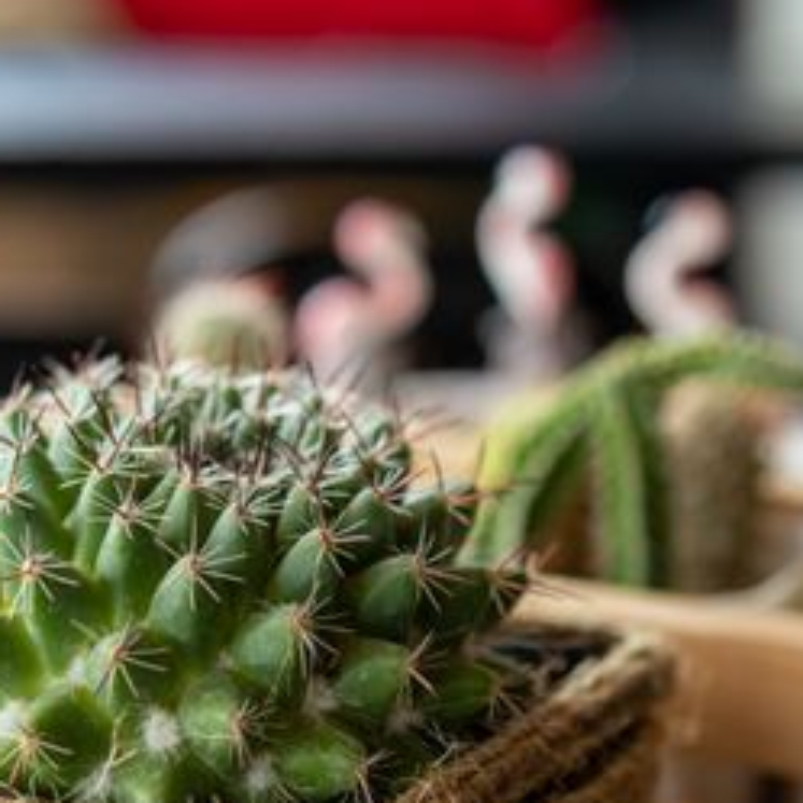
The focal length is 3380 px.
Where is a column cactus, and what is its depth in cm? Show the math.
Pixel: (620, 456)
Edges: (472, 553), (785, 346)
Apparent span = sqrt((785 - 472)**2 + (553 - 346)**2) = 375 px
Actual span ~ 4.8 cm
Depth = focal length * actual span / apparent span = 3380 * 4.8 / 375 = 43.3 cm
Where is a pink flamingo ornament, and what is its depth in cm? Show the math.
Pixel: (530, 266)
Edges: (520, 146), (540, 378)
Apparent span = sqrt((540 - 520)**2 + (378 - 146)**2) = 233 px
Actual span ~ 4.7 cm
Depth = focal length * actual span / apparent span = 3380 * 4.7 / 233 = 68.2 cm
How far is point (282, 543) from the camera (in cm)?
34.0
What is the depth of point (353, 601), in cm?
34.3
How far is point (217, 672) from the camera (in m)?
0.335
